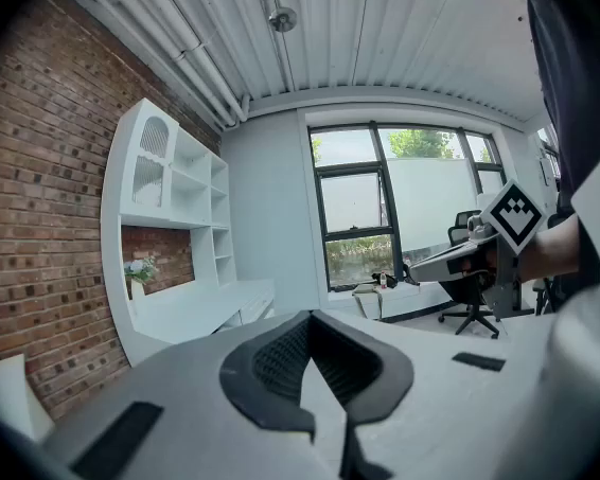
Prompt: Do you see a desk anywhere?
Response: yep

